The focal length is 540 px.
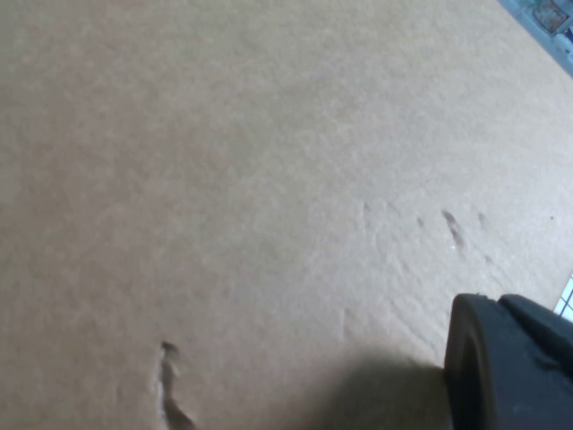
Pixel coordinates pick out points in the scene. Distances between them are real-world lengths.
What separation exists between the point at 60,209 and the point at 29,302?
1.7cm

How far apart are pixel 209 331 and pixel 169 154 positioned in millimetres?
37

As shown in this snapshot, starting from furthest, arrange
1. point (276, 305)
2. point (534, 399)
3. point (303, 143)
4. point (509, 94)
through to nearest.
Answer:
point (509, 94)
point (303, 143)
point (276, 305)
point (534, 399)

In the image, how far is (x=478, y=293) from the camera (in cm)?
13.4

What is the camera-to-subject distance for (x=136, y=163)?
10.0 cm

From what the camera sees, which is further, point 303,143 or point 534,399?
point 303,143

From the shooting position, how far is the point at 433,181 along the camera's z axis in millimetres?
149

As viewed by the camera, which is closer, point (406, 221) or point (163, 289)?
point (163, 289)

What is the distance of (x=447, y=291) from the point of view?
0.128 m

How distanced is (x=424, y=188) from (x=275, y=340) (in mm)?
71

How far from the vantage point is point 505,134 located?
0.608 feet

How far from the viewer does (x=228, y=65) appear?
0.428 ft

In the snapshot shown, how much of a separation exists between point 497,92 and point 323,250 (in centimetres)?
12.3

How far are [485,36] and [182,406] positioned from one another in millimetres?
199

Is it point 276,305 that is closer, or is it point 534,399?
point 534,399

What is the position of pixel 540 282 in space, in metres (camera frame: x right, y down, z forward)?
(0.071, 0.017, 0.150)

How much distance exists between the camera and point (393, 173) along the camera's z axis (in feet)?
0.466

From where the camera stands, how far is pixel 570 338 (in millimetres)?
93

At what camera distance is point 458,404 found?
0.354ft

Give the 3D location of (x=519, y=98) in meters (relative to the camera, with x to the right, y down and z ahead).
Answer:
(0.090, -0.046, 0.207)

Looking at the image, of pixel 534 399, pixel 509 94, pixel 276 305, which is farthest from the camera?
pixel 509 94

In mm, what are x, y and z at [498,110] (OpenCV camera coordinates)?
(77, -39, 193)

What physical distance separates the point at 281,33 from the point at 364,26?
0.130 feet
